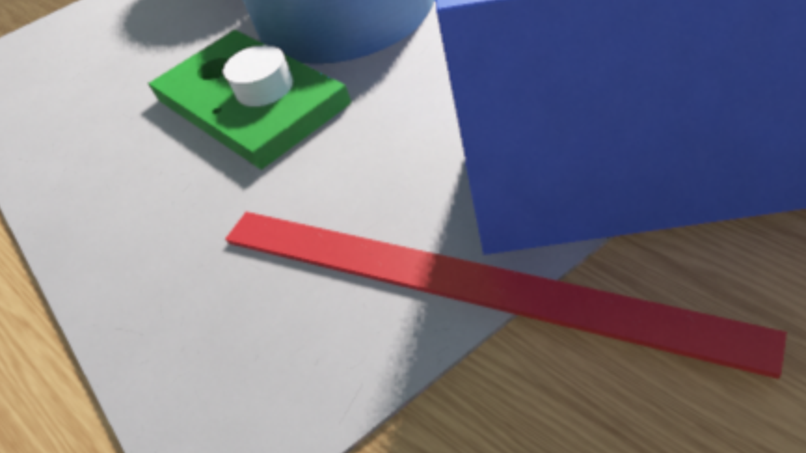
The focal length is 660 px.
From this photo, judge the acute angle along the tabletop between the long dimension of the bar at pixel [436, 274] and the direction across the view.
25°
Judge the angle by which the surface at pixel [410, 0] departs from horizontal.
90°
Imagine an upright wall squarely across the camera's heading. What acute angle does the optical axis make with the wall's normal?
46°
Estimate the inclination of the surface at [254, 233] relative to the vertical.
89°
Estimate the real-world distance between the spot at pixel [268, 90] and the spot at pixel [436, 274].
14 cm
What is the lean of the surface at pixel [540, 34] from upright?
0°
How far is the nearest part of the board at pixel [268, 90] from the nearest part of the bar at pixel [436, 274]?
3 cm
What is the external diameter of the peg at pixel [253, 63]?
3 cm
